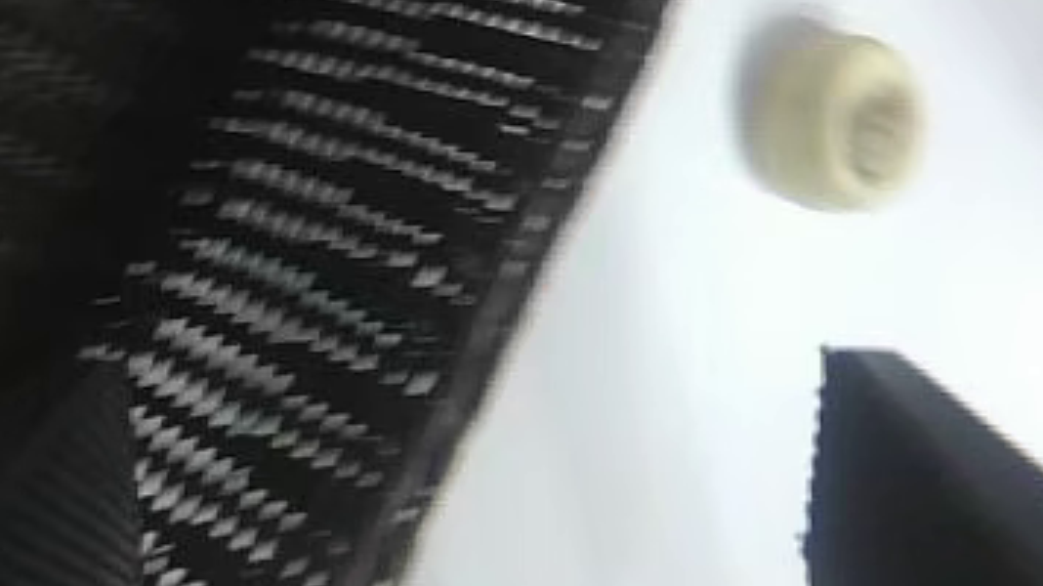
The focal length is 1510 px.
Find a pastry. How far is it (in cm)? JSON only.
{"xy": [830, 109], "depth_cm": 52.3}
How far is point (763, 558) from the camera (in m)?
0.58
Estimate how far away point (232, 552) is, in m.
0.32
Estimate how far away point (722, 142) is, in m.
0.53
